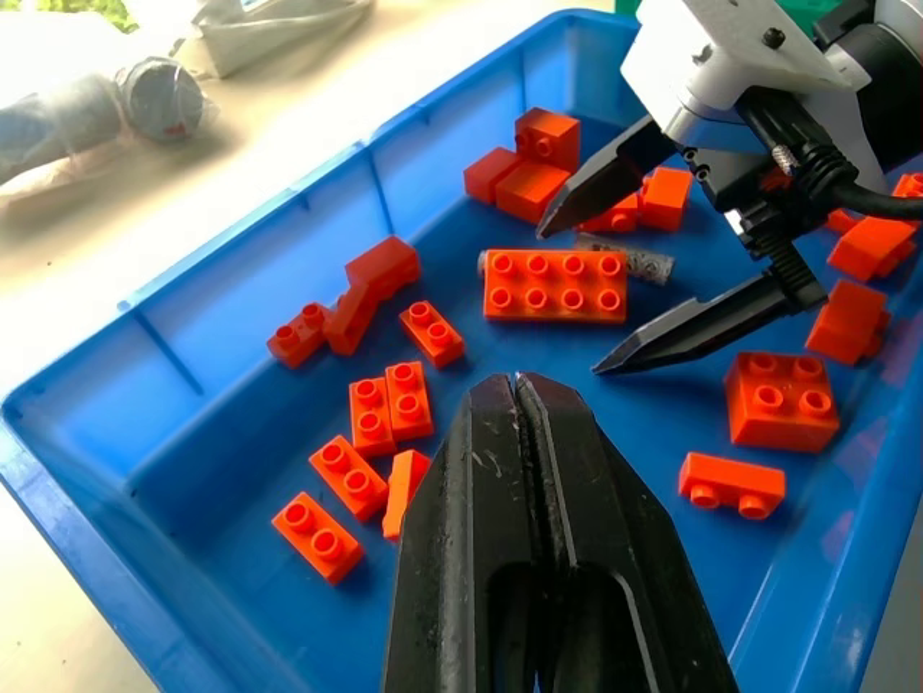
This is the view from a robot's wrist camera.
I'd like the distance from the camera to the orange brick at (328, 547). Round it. 18 cm
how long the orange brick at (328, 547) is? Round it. 3 cm
